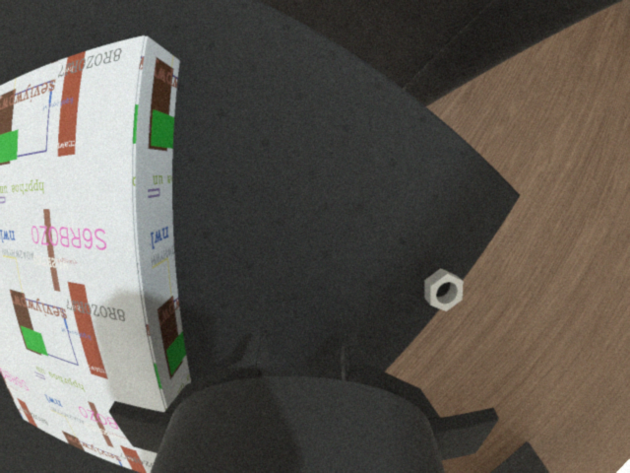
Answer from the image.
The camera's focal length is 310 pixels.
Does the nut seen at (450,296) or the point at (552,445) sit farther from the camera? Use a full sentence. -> When the nut seen at (450,296) and the point at (552,445) are compared by camera distance, the farther is the point at (552,445).
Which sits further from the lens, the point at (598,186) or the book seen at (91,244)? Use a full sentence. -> Measured from the camera, the farther of the book seen at (91,244) and the point at (598,186) is the point at (598,186).
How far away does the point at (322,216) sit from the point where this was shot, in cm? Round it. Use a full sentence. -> The camera is separated from the point at (322,216) by 13 centimeters.
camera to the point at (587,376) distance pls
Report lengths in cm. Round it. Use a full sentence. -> In camera coordinates, the point at (587,376) has a depth of 110 centimeters.
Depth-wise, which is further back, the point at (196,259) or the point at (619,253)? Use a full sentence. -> Of the point at (196,259) and the point at (619,253), the more remote from the camera is the point at (619,253).
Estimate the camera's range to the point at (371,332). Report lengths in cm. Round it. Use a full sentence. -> The estimated depth of the point at (371,332) from the camera is 14 centimeters.
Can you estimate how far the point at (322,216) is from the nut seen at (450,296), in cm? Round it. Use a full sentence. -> The direct distance between the nut seen at (450,296) and the point at (322,216) works out to 7 centimeters.
